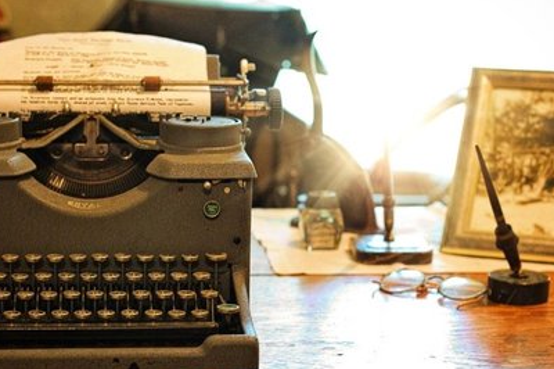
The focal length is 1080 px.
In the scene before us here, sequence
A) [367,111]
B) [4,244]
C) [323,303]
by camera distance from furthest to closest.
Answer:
[367,111], [323,303], [4,244]

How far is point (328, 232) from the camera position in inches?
72.7

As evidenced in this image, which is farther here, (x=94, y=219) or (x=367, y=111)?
(x=367, y=111)

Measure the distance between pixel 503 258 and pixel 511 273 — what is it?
0.73 feet

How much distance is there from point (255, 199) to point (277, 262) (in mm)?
675

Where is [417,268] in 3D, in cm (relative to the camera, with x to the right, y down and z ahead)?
(23, 14, 176)

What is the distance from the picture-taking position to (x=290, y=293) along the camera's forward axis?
1.61m

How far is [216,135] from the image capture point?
1358 millimetres

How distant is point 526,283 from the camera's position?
1562 mm

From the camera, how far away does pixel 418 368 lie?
1.30 meters

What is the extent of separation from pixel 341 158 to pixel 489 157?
260 mm

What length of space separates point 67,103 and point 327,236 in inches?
22.9

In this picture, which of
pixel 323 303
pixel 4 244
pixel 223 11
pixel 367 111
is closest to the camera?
pixel 4 244

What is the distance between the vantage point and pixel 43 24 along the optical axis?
375 cm

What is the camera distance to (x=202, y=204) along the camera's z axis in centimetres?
134

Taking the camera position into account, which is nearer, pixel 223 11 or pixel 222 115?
pixel 222 115

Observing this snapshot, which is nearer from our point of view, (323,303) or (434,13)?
(323,303)

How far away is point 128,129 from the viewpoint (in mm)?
1472

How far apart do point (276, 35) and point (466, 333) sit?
2.93 ft

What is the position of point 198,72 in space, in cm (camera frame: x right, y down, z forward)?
(-11, -16, 153)

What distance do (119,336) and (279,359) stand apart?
20 centimetres

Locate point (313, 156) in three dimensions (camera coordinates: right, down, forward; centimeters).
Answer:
(7, -5, 208)

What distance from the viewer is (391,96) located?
3558 mm
